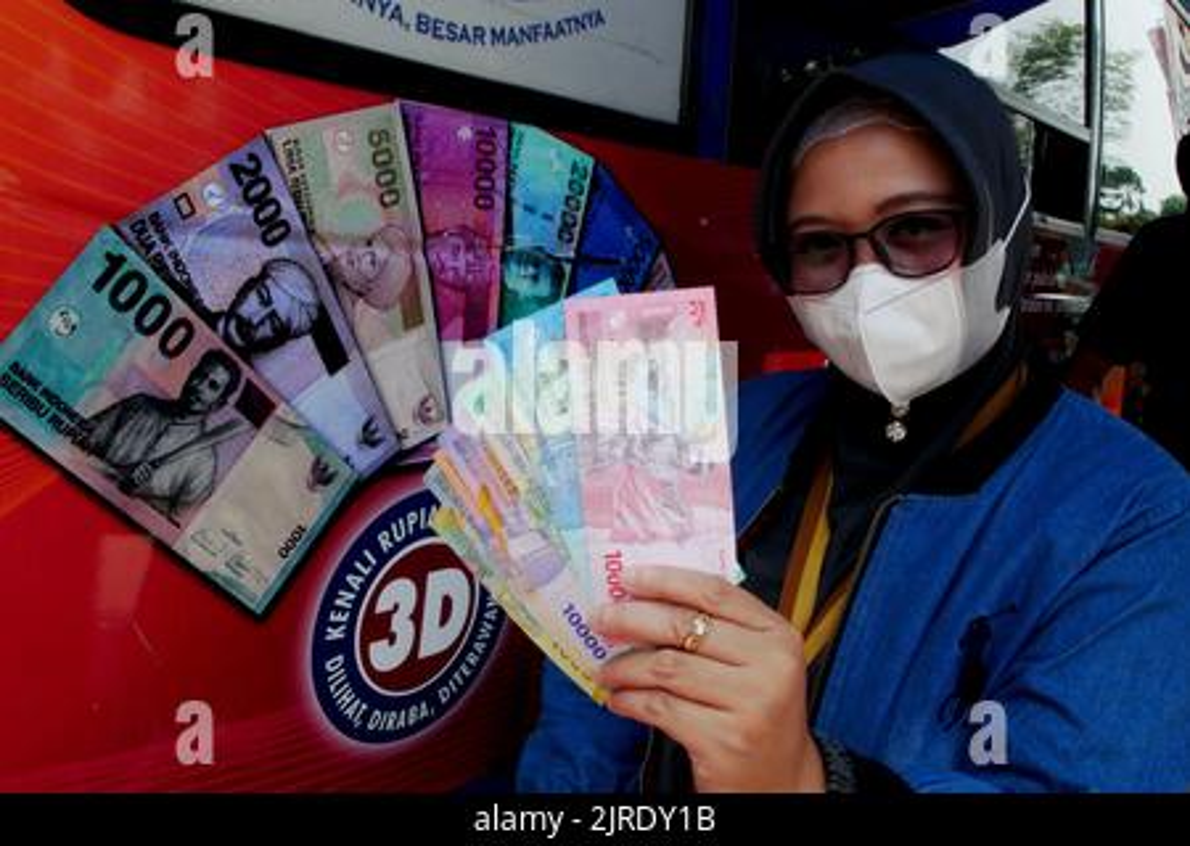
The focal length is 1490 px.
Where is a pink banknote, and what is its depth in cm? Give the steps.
Location: (651, 434)
Opposite edges: (643, 294), (662, 564)
Size in the image = √((662 - 643)² + (564 - 294)²) = 271 px
True size ≈ 12.4 cm
Depth = focal length · true size / size in the image = 1490 · 12.4 / 271 = 68.2 cm
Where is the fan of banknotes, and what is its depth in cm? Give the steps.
Location: (591, 463)
Opposite edges: (527, 633), (649, 294)
Size in the image = √((649 - 527)² + (633 - 294)²) = 360 px
True size ≈ 16.6 cm
Depth = focal length · true size / size in the image = 1490 · 16.6 / 360 = 68.7 cm
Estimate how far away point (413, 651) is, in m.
0.926
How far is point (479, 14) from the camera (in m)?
0.892
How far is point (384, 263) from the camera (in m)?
0.881
